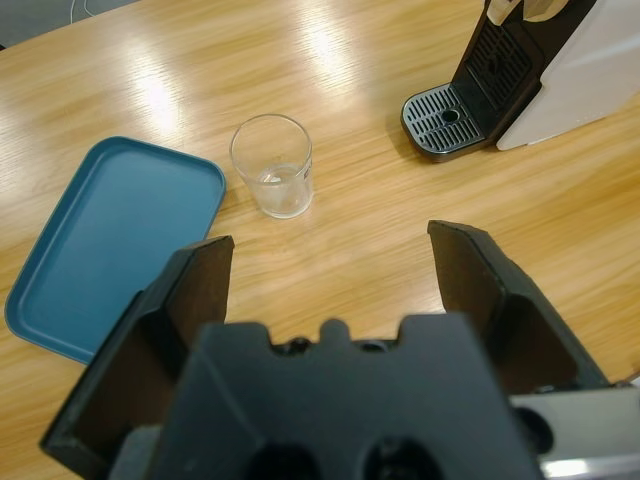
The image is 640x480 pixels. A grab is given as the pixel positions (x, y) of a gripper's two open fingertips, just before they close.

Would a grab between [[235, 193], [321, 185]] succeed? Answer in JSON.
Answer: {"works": true}

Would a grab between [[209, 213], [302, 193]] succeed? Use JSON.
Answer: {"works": false, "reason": "finger_hits_object"}

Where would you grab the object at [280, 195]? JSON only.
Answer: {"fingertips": [[228, 170], [318, 148]]}

